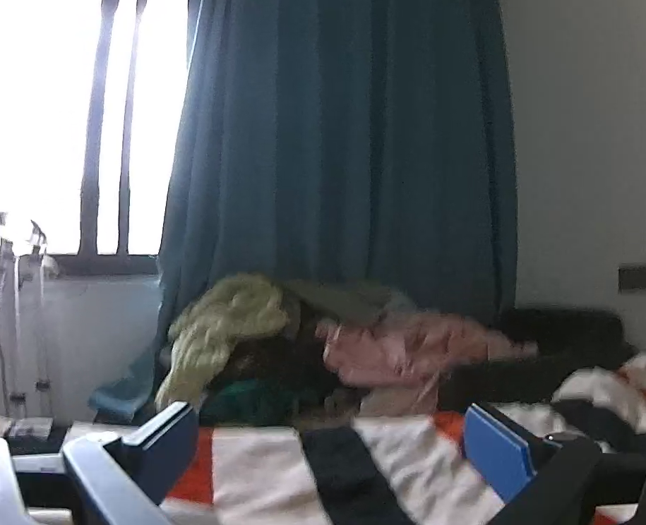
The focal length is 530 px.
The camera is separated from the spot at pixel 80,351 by 1.67 m.
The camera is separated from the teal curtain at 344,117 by 1.95 m.
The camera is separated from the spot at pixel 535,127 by 2.00 m.
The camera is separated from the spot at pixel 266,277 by 1.72 m.
